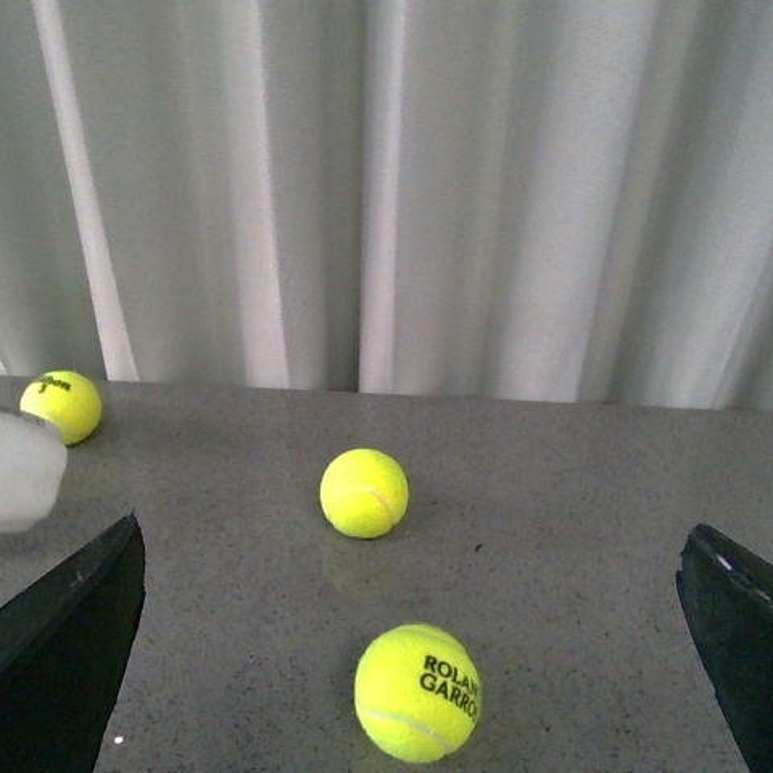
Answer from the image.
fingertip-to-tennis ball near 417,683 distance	25 centimetres
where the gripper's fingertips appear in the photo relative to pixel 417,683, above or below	above
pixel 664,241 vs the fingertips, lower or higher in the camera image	higher
